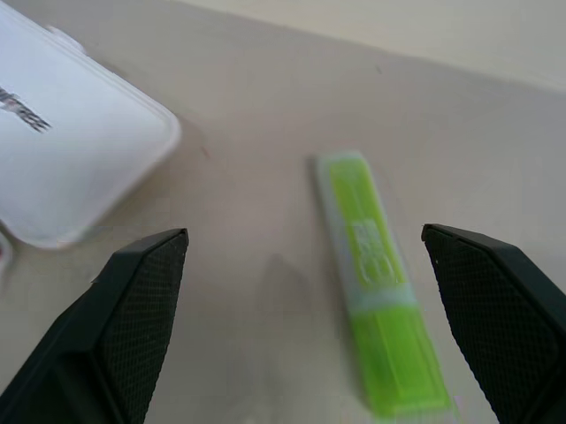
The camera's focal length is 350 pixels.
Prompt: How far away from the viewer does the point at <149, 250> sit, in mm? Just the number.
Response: 76

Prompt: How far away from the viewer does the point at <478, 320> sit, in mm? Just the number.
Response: 75

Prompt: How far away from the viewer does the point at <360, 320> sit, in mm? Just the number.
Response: 142

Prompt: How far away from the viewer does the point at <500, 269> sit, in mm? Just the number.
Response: 68

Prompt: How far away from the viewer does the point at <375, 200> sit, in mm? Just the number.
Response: 168

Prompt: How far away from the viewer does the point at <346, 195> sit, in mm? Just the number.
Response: 172

